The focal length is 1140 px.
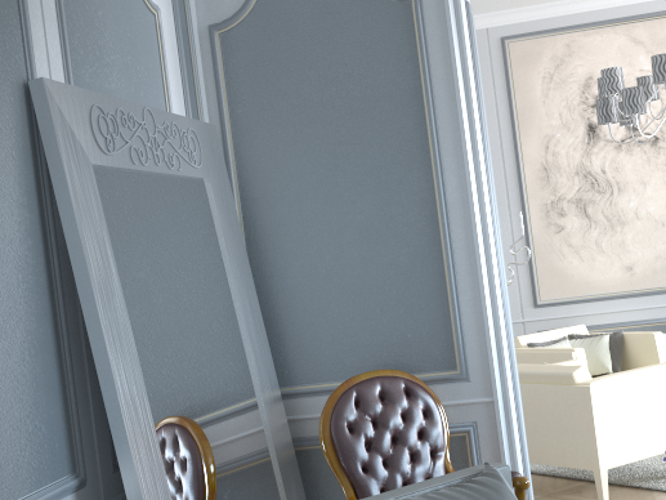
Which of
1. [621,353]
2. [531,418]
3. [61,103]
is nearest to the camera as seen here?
[61,103]

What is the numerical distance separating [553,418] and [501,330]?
4.18 feet

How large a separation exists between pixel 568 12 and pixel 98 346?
5.53 meters

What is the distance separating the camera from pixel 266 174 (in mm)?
4323

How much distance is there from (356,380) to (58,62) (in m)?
1.55

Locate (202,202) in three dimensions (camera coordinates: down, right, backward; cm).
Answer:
(-16, -45, -395)

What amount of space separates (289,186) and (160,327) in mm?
1162

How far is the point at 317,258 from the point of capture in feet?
14.1

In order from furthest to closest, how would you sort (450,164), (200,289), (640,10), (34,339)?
(640,10) → (450,164) → (200,289) → (34,339)

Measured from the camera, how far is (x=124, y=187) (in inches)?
129

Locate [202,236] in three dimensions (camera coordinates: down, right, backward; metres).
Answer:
(-0.05, -0.44, -3.86)

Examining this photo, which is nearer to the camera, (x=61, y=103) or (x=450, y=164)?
(x=61, y=103)

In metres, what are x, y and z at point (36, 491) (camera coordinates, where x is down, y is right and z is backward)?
(0.57, -0.71, -2.71)

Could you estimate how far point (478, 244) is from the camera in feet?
13.6

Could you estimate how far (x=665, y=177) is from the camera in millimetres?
7518

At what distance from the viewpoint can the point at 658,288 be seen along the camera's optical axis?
7543 mm

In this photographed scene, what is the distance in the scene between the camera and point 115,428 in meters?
2.86

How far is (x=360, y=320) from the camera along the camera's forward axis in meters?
4.26

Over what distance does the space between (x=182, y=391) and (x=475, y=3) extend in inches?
182

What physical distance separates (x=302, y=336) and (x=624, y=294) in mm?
3859

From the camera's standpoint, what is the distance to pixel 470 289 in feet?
13.7

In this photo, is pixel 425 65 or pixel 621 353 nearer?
pixel 425 65

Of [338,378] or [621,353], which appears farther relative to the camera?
[621,353]
